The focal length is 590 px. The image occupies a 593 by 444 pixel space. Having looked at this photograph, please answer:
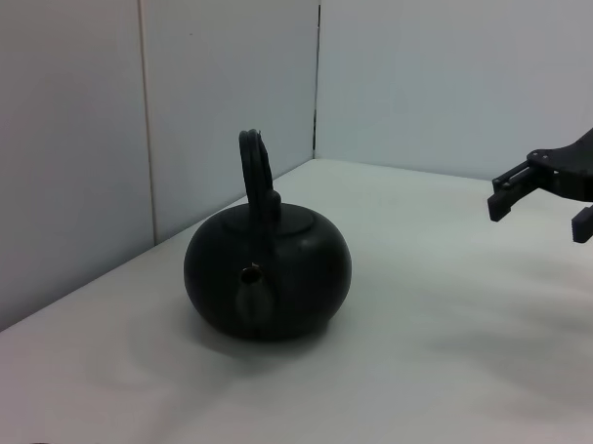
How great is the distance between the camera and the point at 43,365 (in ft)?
1.392

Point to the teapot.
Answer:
(267,271)

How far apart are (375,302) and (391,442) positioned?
0.563ft

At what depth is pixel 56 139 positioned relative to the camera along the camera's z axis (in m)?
0.485

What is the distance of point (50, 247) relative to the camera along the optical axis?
0.503 meters

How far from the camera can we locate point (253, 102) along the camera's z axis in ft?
2.471

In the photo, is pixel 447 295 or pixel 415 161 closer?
pixel 447 295

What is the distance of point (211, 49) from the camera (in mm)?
649

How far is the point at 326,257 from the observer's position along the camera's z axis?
44.5cm

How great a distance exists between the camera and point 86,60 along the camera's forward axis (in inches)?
19.56

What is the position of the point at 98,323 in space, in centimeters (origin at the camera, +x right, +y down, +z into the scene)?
(-15.9, 8.2, 47.9)

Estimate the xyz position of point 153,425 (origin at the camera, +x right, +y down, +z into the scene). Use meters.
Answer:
(-0.088, 0.127, 0.369)

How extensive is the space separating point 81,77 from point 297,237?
0.230 meters

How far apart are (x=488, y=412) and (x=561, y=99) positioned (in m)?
0.542

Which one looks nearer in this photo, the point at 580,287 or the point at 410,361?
the point at 410,361

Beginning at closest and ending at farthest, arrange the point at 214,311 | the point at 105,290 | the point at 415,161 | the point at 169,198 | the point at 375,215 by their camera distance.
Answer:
the point at 214,311
the point at 105,290
the point at 169,198
the point at 375,215
the point at 415,161

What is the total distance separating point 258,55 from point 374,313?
1.278ft

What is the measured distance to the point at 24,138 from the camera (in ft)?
1.506
